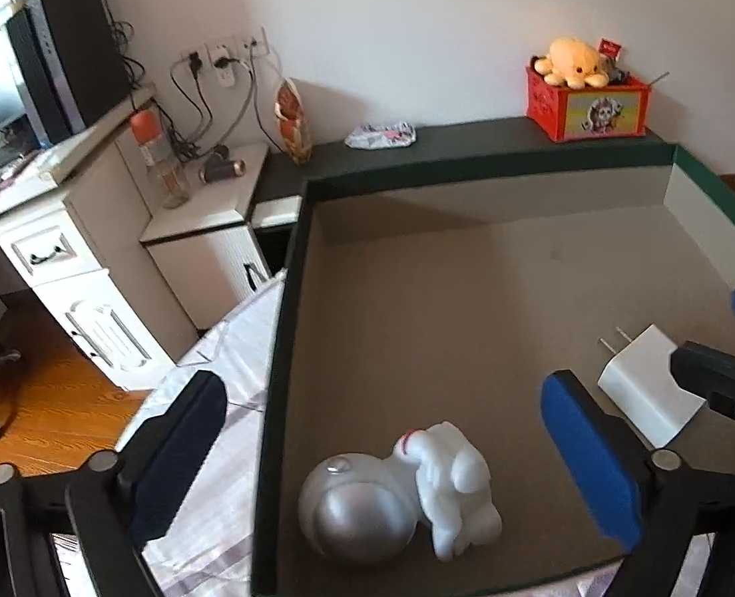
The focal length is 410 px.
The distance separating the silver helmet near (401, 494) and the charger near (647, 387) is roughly 11.6 centimetres.
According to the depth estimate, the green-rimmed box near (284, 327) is 17.6 centimetres from the camera.
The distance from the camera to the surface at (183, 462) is 8.6 centimetres.
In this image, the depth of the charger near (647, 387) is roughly 14.8 centimetres.
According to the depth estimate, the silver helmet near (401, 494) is 12.8 centimetres from the camera.
